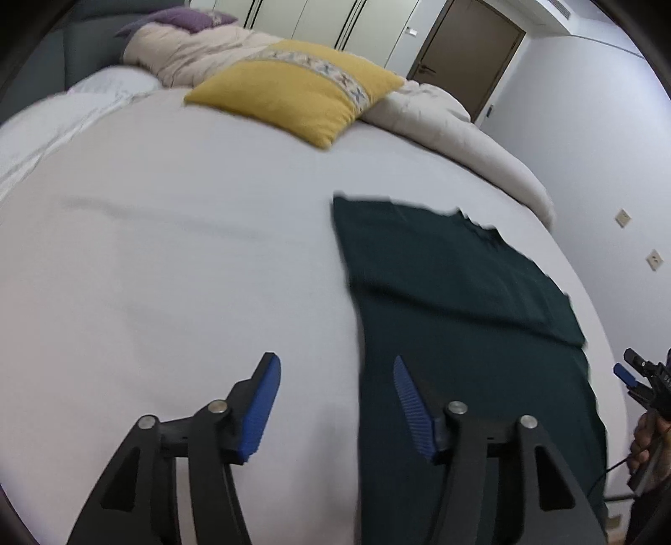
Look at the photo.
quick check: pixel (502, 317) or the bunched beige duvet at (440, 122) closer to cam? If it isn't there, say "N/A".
pixel (502, 317)

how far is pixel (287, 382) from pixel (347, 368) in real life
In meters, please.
0.045 m

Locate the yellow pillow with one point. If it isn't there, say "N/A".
(293, 92)

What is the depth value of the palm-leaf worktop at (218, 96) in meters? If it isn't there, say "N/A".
N/A

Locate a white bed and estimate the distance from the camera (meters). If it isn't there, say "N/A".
(167, 251), 0.186 m

